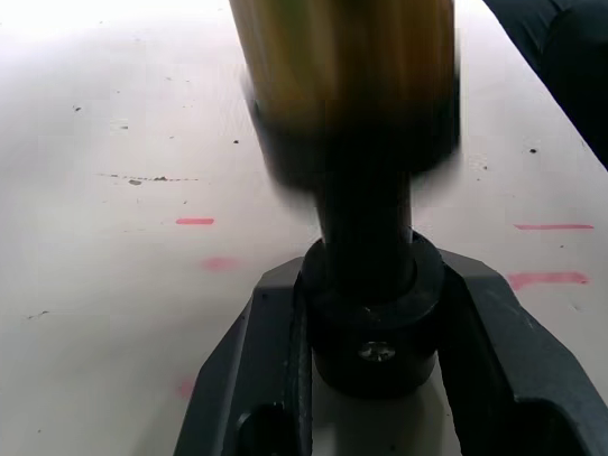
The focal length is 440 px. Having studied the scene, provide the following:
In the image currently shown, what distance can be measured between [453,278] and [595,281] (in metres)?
0.064

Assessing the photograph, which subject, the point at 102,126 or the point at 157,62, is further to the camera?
the point at 157,62

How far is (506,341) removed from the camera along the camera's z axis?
62 millimetres

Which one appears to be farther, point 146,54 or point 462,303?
point 146,54

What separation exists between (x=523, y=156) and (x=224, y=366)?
0.461 ft

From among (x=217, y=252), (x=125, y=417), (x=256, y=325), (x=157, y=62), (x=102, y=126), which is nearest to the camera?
(x=256, y=325)

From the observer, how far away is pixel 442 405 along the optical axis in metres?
0.091

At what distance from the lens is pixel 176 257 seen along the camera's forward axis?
4.92 inches

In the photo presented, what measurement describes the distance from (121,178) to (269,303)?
9.9cm

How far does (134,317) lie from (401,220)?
7.5 centimetres

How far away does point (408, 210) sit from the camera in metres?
0.068

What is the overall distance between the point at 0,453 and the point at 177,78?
0.164m

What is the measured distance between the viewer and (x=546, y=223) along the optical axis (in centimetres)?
13.2

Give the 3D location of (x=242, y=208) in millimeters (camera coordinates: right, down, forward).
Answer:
(-19, -6, 140)

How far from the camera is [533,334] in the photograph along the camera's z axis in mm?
63

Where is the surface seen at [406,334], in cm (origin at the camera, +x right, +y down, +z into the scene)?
(1.7, 1.8, 7.4)

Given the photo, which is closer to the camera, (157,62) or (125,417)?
(125,417)

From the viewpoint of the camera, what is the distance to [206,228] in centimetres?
13.3

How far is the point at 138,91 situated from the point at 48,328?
12.1cm

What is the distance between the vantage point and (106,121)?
0.177 meters

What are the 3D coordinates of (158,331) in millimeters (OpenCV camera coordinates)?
(-34, 24, 107)

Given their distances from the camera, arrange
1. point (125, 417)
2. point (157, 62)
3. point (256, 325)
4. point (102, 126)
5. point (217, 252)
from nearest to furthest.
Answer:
point (256, 325) → point (125, 417) → point (217, 252) → point (102, 126) → point (157, 62)

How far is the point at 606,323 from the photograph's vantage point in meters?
0.105
